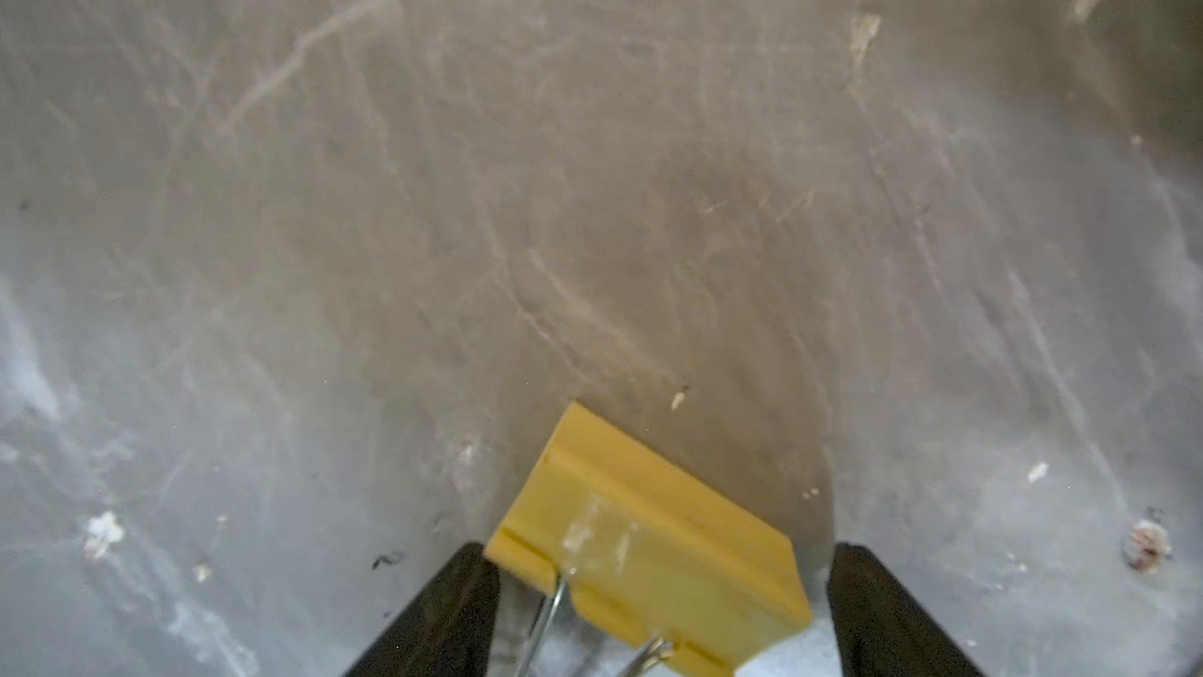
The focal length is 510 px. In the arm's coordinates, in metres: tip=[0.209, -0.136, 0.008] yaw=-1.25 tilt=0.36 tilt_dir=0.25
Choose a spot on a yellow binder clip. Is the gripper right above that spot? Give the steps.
Yellow binder clip: pixel (645, 543)
Going straight down, the gripper lands at: (654, 573)
Error right in the picture ≈ -0.002 m
Error up in the picture ≈ 0.011 m
Picture right, in the arm's axes = (cos(yaw), sin(yaw)) = (cos(-1.25), sin(-1.25)) = (0.315, -0.949)
Picture up, in the arm's axes = (-sin(yaw), cos(yaw)) = (0.949, 0.315)
Move = error right × picture right + error up × picture up = -0.002 × (0.315, -0.949) + 0.011 × (0.949, 0.315) = (0.010, 0.005) m
Goal = tip + move = (0.209, -0.136) + (0.010, 0.005) = (0.219, -0.131) m
Length of the move = √(0.010² + 0.005²) = 0.011 m
Lined up (within 0.02 m)? 0.011 < 0.02, so yes
